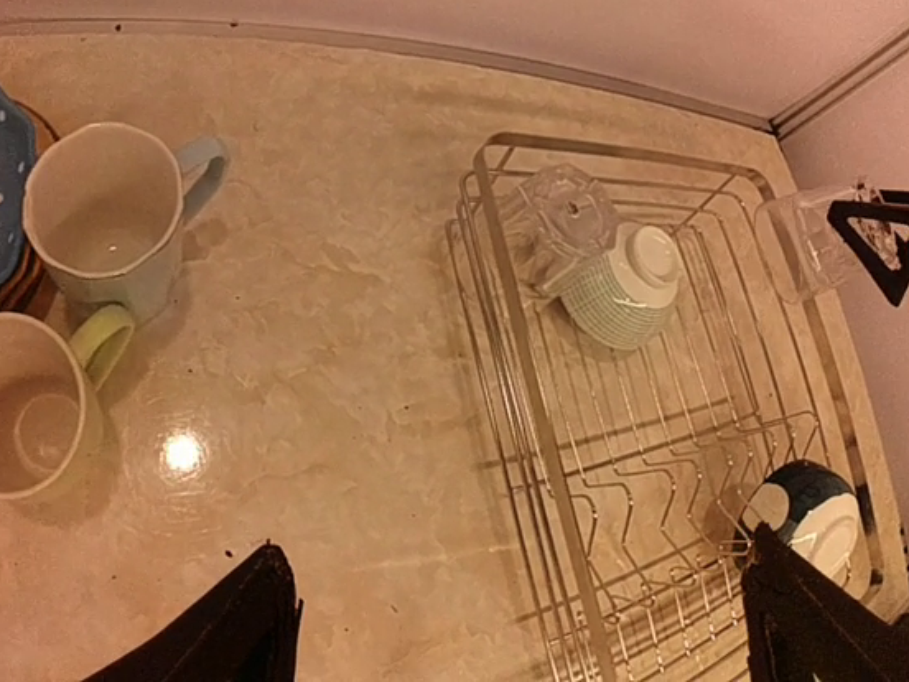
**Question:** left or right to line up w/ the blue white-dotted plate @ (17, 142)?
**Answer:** Left.

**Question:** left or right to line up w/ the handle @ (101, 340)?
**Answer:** Left.

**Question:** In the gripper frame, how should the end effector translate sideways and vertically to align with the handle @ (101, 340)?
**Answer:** Left 18.9 centimetres, then down 3.2 centimetres.

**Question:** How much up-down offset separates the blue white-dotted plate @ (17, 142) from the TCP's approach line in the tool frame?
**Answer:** Up 5.5 centimetres.

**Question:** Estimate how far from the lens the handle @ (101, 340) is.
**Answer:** 22.1 centimetres.

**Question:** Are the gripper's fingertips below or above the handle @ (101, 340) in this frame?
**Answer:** Below.

